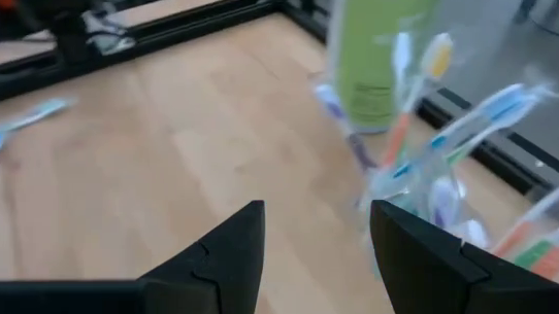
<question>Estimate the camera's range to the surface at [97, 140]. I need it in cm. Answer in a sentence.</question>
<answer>The distance from the camera to the surface at [97, 140] is 44.2 centimeters.</answer>
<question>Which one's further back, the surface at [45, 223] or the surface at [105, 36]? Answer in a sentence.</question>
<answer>Seen from the camera, of the surface at [45, 223] and the surface at [105, 36] the further one is the surface at [105, 36].</answer>
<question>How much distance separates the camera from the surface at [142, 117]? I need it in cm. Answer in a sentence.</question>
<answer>The image puts the surface at [142, 117] at a depth of 46.8 centimeters.</answer>
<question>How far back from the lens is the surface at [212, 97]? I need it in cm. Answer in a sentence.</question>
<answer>The depth of the surface at [212, 97] is 49.3 centimeters.</answer>
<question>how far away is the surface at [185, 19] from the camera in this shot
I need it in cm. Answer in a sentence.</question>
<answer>Measured from the camera, the surface at [185, 19] is 61.4 centimeters away.</answer>
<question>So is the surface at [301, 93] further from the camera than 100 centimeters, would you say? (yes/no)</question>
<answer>no</answer>
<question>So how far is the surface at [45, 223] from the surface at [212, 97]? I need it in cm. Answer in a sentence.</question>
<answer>The actual distance between the surface at [45, 223] and the surface at [212, 97] is close to 25.9 centimeters.</answer>
